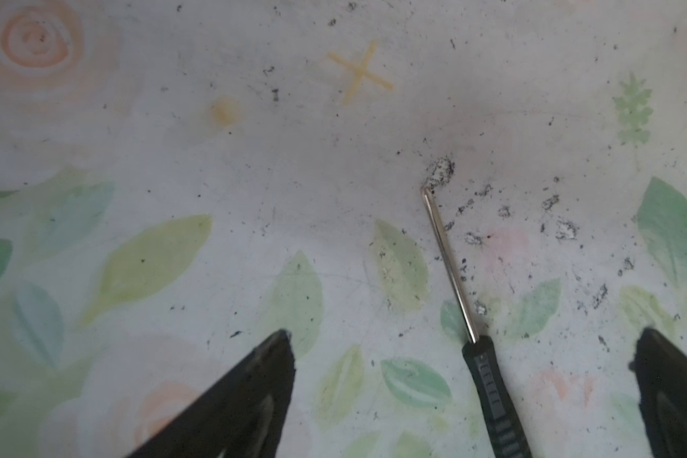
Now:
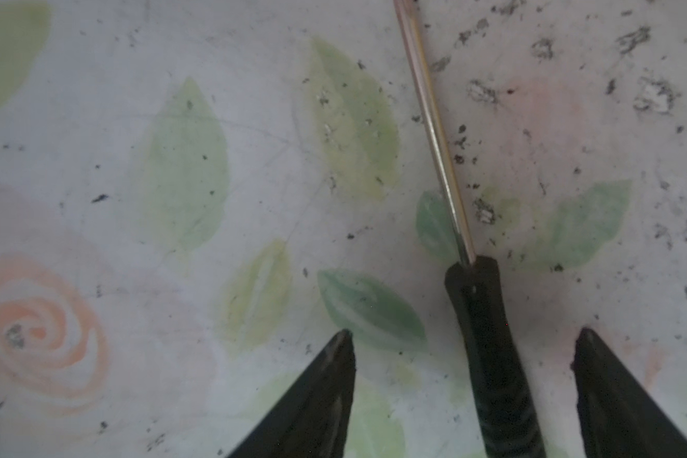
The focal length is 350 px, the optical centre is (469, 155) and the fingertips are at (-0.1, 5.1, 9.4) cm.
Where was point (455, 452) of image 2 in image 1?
out of view
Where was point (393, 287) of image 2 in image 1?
[428, 364]
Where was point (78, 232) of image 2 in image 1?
[218, 359]
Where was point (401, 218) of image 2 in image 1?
[431, 319]
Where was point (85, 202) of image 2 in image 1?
[225, 338]
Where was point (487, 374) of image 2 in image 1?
[492, 410]
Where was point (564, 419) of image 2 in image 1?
[541, 435]
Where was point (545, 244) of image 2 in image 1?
[517, 322]
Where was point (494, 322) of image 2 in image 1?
[493, 376]
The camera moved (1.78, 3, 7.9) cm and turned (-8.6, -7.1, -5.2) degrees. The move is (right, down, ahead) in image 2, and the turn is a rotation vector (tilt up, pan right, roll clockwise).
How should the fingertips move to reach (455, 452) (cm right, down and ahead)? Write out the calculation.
Match in image 1: out of view, so can't triangulate
Estimated depth: about 11.6 cm
Right of the camera: about -0.4 cm
Down from the camera: about 9.2 cm
Offset = (right, down, depth) - fingertips = (-0.4, 9.2, 11.6) - (-0.1, 5.1, 9.4) = (-0.3, 4.1, 2.2) cm
Would closing now pinch that exact spot? no
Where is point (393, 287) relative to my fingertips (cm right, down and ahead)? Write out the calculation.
Match in image 1: (428, 364)
Lens distortion: small
Corrected for the turn = (428, 364) rotated by (8.6, 7.1, 5.2) degrees = (458, 294)
Shift in x = 458 - 393 = 65 px
Pixels from centre = 458 - 469 = -11 px
Depth = (focal length * move right - pixels from centre * move ahead) / shift = (350 * 1.78 - (-11) * 7.9) / 65 = (623 - (-86.9)) / 65 = 709.9 / 65 = 10.9 cm
Right of the camera: about -2.4 cm
Down from the camera: about 3.8 cm
Offset = (right, down, depth) - fingertips = (-2.4, 3.8, 10.9) - (-0.1, 5.1, 9.4) = (-2.3, -1.3, 1.5) cm
Would closing now pinch that exact spot? no
